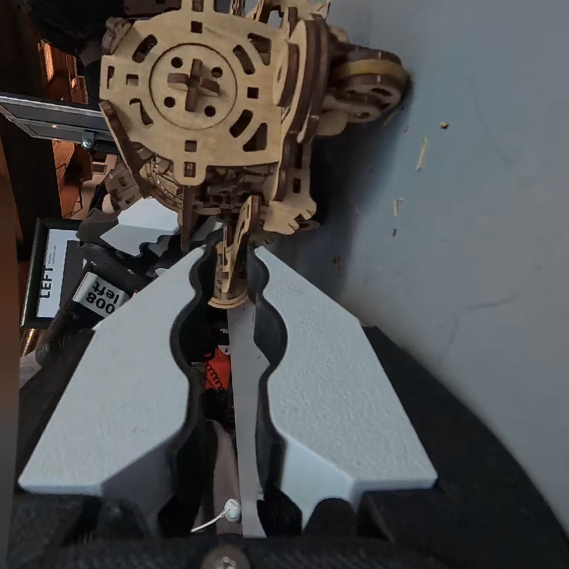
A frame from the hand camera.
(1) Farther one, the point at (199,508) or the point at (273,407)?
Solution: the point at (199,508)
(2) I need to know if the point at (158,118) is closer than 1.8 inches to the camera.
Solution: No
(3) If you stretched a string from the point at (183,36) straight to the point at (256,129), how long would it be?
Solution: About 1.3 inches, straight-line.
